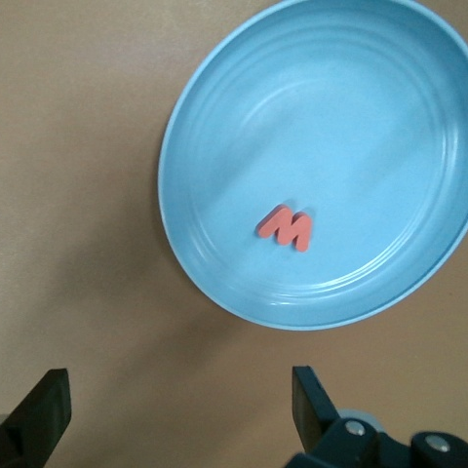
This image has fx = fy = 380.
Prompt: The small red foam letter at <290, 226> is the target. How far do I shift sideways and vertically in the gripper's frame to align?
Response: right by 6.4 cm; up by 5.6 cm

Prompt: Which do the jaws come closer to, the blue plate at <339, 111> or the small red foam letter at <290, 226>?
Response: the small red foam letter

